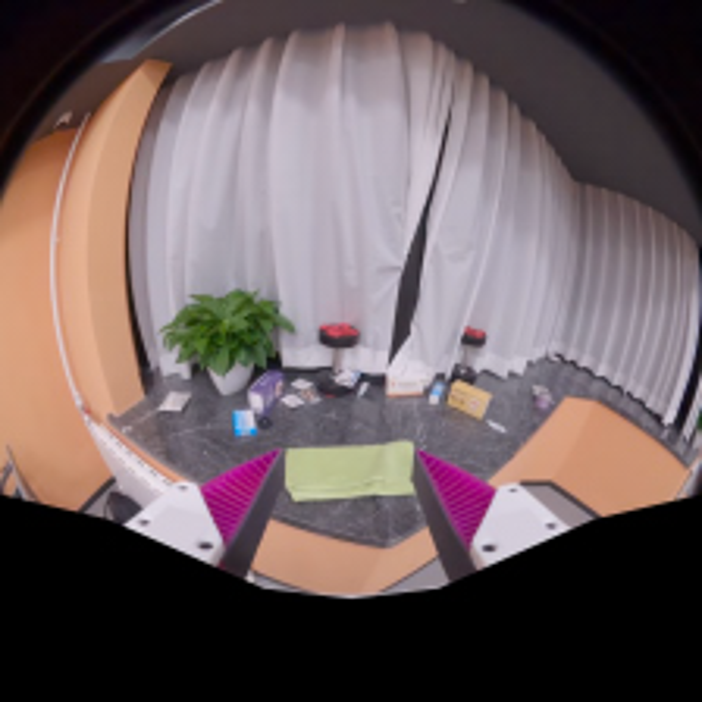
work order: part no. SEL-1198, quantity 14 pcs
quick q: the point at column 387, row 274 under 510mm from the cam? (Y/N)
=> N
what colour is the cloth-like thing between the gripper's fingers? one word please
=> green
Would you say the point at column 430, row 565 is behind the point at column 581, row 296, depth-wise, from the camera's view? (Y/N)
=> N
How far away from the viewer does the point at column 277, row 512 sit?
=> 574mm
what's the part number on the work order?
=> the part number is SEL-1198.
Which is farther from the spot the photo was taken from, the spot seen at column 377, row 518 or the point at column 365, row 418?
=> The point at column 365, row 418
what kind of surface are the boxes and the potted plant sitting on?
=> a dark grey, marble-look surface
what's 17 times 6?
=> 17 times 6 is 102.
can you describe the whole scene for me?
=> it's a wide fisheye view of a dark marble-look surface with a leafy potted plant, some small boxes and other bits scattered around, and pale curtains behind. there are two red-topped things on stands near the curtains, and orange-tan panels around the sides. two gripper fingers with magenta ribbed parts reach in from the bottom, with a folded green cloth-like item between them.
